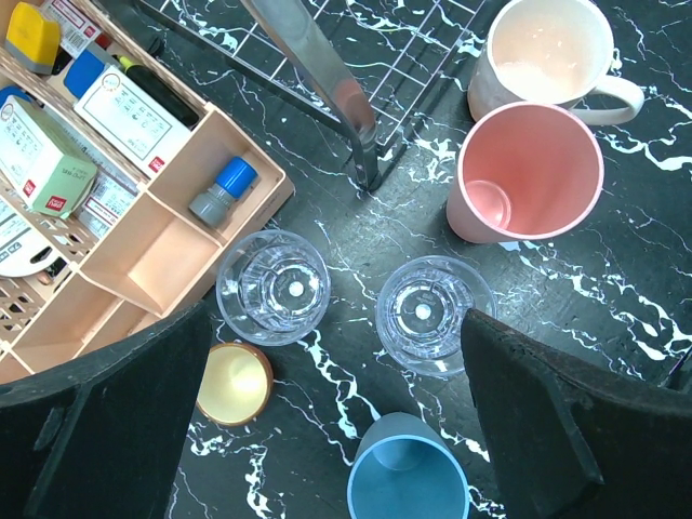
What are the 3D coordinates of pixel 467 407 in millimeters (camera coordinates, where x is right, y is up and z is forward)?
(114, -128, 372)

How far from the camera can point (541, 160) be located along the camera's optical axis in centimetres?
30.6

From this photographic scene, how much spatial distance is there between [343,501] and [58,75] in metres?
0.50

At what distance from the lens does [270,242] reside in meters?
0.33

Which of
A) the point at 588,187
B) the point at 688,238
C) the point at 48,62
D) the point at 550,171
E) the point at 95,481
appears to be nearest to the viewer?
the point at 95,481

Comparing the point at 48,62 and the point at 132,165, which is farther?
the point at 48,62

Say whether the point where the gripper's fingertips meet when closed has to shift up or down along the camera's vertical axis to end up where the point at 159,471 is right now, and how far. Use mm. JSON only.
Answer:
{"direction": "down", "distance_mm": 35}

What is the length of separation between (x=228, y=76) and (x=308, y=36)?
24.7 centimetres

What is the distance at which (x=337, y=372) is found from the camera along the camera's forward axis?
1.259 feet

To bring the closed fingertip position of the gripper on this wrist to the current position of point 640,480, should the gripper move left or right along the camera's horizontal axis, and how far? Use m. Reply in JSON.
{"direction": "right", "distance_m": 0.046}

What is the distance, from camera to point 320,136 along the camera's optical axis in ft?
1.32

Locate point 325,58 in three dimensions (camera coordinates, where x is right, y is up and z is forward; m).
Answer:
(-0.006, 0.103, 0.213)

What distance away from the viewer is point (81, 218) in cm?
39.8

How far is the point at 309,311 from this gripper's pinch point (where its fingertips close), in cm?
24.1

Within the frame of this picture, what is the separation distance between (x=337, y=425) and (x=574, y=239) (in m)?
0.27

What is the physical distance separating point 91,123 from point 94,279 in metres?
0.15

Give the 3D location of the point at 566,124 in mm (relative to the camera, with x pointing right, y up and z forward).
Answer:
(143, 86, 264)

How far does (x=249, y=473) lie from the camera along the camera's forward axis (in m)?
0.38

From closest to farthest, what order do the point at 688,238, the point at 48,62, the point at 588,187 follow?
the point at 588,187
the point at 688,238
the point at 48,62

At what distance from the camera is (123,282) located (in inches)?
14.06

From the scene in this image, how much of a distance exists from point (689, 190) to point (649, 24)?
0.519ft

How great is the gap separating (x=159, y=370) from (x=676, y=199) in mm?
442

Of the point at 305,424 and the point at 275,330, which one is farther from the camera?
the point at 305,424

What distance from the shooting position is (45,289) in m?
0.40

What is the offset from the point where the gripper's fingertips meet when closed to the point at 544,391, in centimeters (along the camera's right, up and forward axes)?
(4.4, -0.8, -6.3)

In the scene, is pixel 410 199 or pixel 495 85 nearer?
pixel 495 85

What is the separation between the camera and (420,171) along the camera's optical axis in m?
0.39
